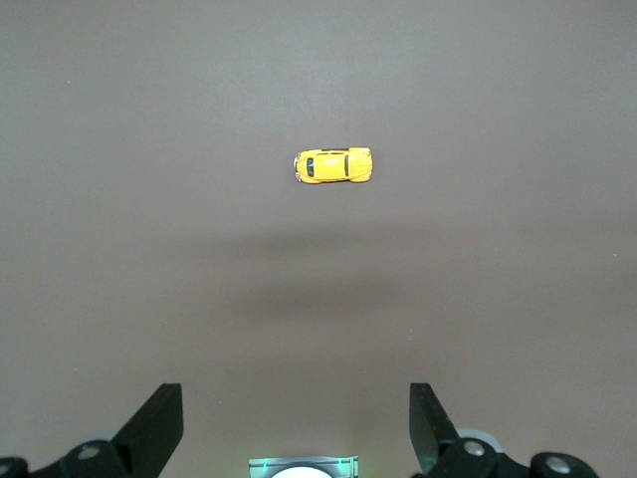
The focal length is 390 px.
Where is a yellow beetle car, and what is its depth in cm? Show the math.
Location: (334, 164)
Endpoints: (294, 166), (372, 164)
Span in pixels = sqrt((372 - 294)**2 + (166 - 164)**2) = 78 px
True span ~ 10.9 cm
Depth = focal length * true span / span in pixels = 390 * 10.9 / 78 = 54.5 cm
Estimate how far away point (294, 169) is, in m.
0.558
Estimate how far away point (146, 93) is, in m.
0.526
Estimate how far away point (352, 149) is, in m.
0.537
